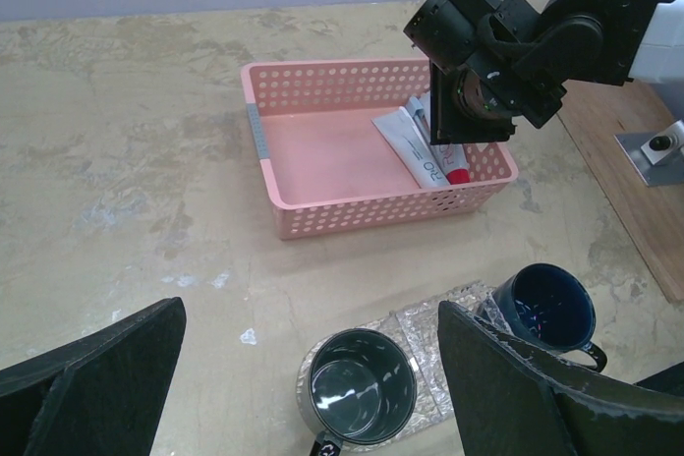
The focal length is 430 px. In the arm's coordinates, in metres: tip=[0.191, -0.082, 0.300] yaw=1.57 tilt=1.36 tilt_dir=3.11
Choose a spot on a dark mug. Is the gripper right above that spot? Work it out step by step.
Dark mug: pixel (361, 392)
Going straight down, the gripper lands at: (270, 416)
Error right in the image ≈ 0.086 m
Error up in the image ≈ 0.023 m
Image right, in the arm's axes = (cos(yaw), sin(yaw)) = (cos(1.57), sin(1.57)) = (0.001, 1.000)
Image up, in the arm's axes = (-sin(yaw), cos(yaw)) = (-1.000, 0.001)
Move = error right × image right + error up × image up = 0.086 × (0.001, 1.000) + 0.023 × (-1.000, 0.001) = (-0.023, 0.086) m
Goal = tip + move = (0.191, -0.082) + (-0.023, 0.086) = (0.168, 0.004) m
Distance to move = √((-0.023)² + 0.086²) = 0.089 m
Lined up (within 0.02 m)? 0.089 ≥ 0.02, so no
